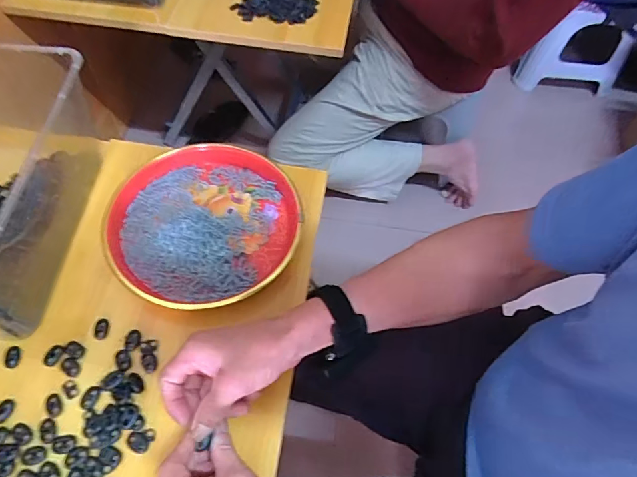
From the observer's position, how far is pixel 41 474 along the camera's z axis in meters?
0.385

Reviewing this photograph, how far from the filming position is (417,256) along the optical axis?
41.8 centimetres

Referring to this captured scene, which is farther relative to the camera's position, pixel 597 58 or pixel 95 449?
pixel 597 58

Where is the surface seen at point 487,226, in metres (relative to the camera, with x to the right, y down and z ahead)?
(0.155, -0.012, 0.414)

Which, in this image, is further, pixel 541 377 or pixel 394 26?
pixel 394 26

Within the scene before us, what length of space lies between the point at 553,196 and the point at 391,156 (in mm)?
614

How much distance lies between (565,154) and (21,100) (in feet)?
4.244

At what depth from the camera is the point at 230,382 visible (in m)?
0.373

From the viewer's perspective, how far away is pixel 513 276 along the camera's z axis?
0.404 meters

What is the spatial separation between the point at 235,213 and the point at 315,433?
51.9 cm

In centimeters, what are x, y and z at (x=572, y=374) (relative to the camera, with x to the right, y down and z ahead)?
(16.9, 9.0, 30.3)

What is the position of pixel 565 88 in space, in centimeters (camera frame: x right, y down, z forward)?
(64.5, -39.3, 117.3)

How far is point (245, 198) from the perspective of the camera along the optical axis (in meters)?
0.548

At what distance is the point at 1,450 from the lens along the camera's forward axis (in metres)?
0.392

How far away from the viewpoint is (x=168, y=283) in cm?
48.0

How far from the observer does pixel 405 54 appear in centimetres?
82.4

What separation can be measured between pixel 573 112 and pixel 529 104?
0.110 meters

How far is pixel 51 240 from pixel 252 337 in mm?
278

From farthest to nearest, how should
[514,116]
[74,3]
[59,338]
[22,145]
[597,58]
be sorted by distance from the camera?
[514,116]
[597,58]
[74,3]
[22,145]
[59,338]

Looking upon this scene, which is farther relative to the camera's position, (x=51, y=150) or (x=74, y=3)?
(x=74, y=3)

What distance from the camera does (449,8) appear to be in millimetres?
706

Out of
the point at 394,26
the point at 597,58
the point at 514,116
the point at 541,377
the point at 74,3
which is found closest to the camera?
the point at 541,377

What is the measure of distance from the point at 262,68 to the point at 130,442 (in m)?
1.056
